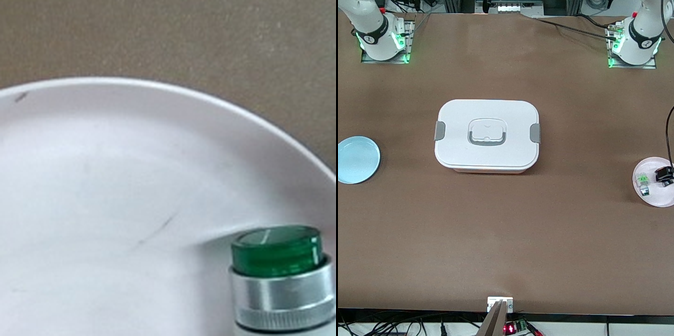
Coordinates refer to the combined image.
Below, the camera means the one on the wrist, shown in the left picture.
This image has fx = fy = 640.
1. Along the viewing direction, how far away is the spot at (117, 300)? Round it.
around 0.17m
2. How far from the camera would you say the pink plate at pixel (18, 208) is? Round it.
around 0.16m
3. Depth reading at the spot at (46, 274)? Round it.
around 0.17m
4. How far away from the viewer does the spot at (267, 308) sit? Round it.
around 0.17m
